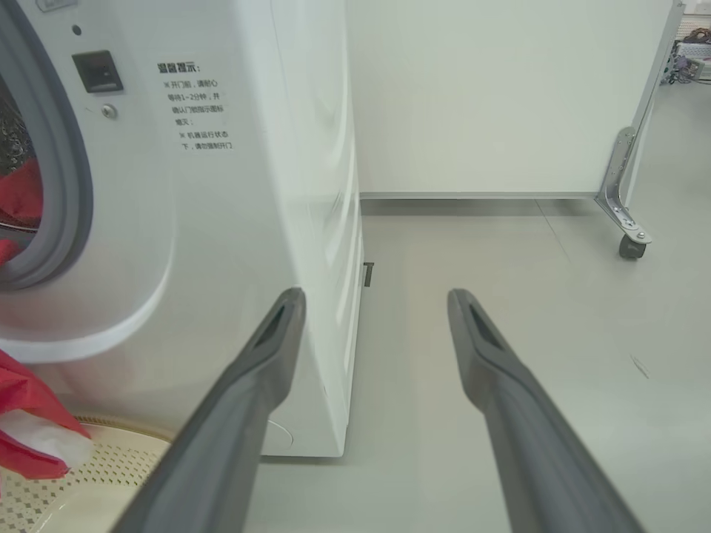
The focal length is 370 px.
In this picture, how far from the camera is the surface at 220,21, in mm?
roughly 183 mm
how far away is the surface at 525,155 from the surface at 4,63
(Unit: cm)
roughly 85.9 cm
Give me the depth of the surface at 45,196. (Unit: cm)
roughly 26.0 cm
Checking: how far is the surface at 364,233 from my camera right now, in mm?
roughly 953 mm
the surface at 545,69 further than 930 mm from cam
no
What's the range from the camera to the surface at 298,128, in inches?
roughly 11.0 in
